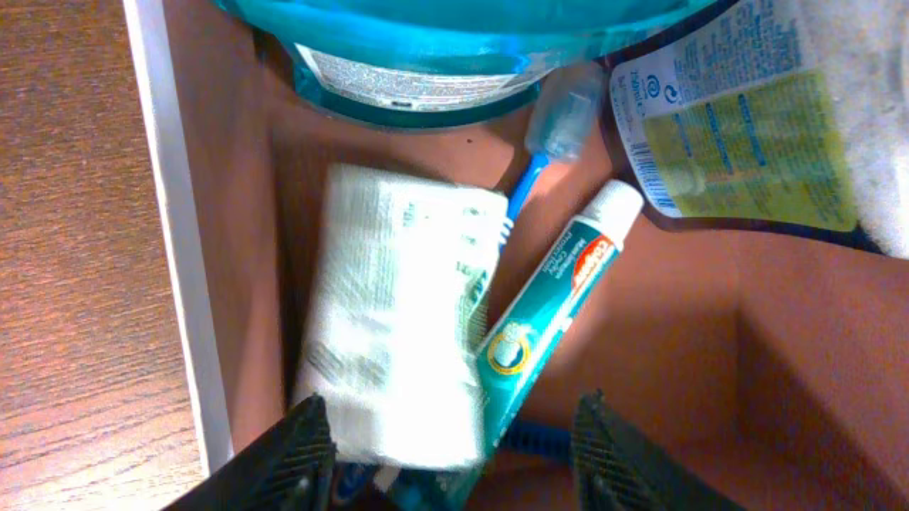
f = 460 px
Prompt: Any idea how wide the white cap is?
Response: 0.7 inches

Prompt: What is the depth value of the white cap?
Options: 6.7 inches | 3.4 inches
Response: 6.7 inches

Prompt: Compute the norm of the vector from the toothpaste tube @ (519, 345) to the white cap @ (614, 207).
Options: 4.4 inches | 8.0 inches | 2.4 inches | 1.3 inches
Response: 2.4 inches

Prompt: How far does the camera sit from the toothpaste tube @ (519, 345)?
Options: 22.1 inches | 6.5 inches | 11.9 inches
Response: 6.5 inches

